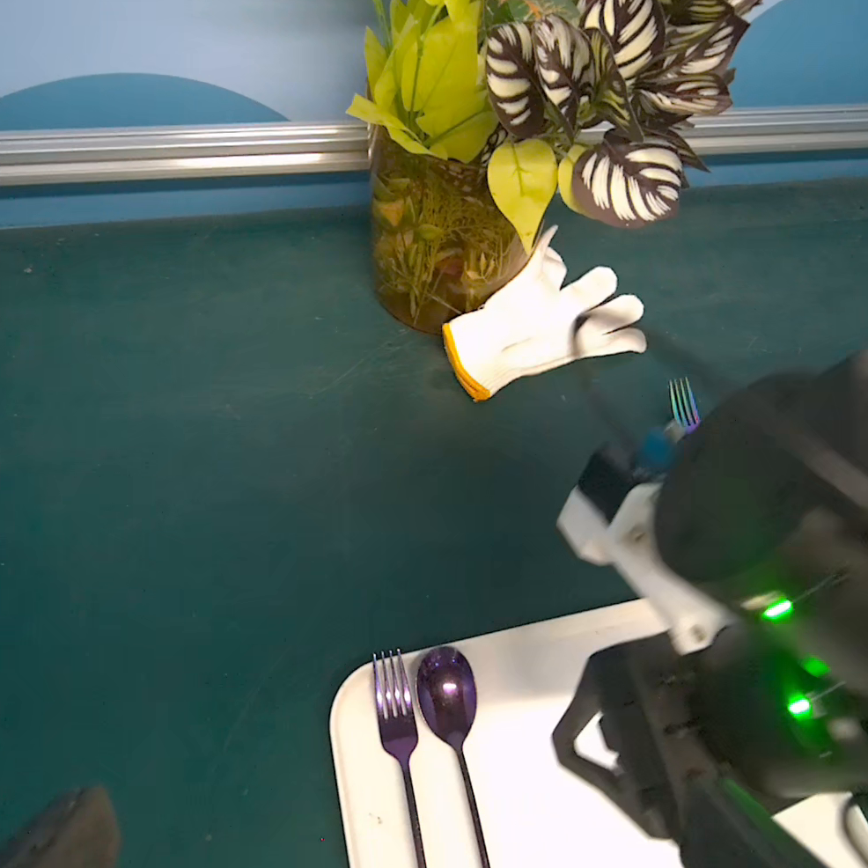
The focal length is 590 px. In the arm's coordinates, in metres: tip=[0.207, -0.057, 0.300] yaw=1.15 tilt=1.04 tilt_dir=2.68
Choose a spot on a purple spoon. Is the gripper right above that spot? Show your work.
Purple spoon: at (447, 696)
Where the gripper would land: (359, 837)
Error right in the picture ≈ 0.050 m
Error up in the picture ≈ 0.069 m
Picture right, in the arm's axes = (cos(yaw), sin(yaw)) = (cos(1.15), sin(1.15)) = (0.408, 0.913)
Picture up, in the arm's axes = (-sin(yaw), cos(yaw)) = (-0.913, 0.408)
Move = error right × picture right + error up × picture up = 0.050 × (0.408, 0.913) + 0.069 × (-0.913, 0.408) = (-0.043, 0.074) m
New position = tip + move = (0.207, -0.057) + (-0.043, 0.074) = (0.164, 0.017) m
Length of the move = √((-0.043)² + 0.074²) = 0.086 m
Lined up (within 0.02 m)? 0.086 ≥ 0.02, so no
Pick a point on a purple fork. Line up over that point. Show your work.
Purple fork: at (394, 693)
Where the gripper would land: (359, 837)
Error right in the picture ≈ 0.019 m
Error up in the picture ≈ 0.072 m
Picture right, in the arm's axes = (cos(yaw), sin(yaw)) = (cos(1.15), sin(1.15)) = (0.408, 0.913)
Picture up, in the arm's axes = (-sin(yaw), cos(yaw)) = (-0.913, 0.408)
Move = error right × picture right + error up × picture up = 0.019 × (0.408, 0.913) + 0.072 × (-0.913, 0.408) = (-0.058, 0.047) m
New position = tip + move = (0.207, -0.057) + (-0.058, 0.047) = (0.149, -0.010) m
Length of the move = √((-0.058)² + 0.047²) = 0.075 m
Lined up already (within 0.02 m)? 0.075 ≥ 0.02, so no
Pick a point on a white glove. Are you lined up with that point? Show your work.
White glove: at (511, 341)
Where the gripper would land: (359, 837)
Error right in the picture ≈ 0.117 m
Error up in the picture ≈ 0.337 m
Picture right, in the arm's axes = (cos(yaw), sin(yaw)) = (cos(1.15), sin(1.15)) = (0.408, 0.913)
Picture up, in the arm's axes = (-sin(yaw), cos(yaw)) = (-0.913, 0.408)
Move = error right × picture right + error up × picture up = 0.117 × (0.408, 0.913) + 0.337 × (-0.913, 0.408) = (-0.260, 0.244) m
New position = tip + move = (0.207, -0.057) + (-0.260, 0.244) = (-0.053, 0.187) m
Length of the move = √((-0.260)² + 0.244²) = 0.357 m
Lined up (within 0.02 m)? 0.357 ≥ 0.02, so no
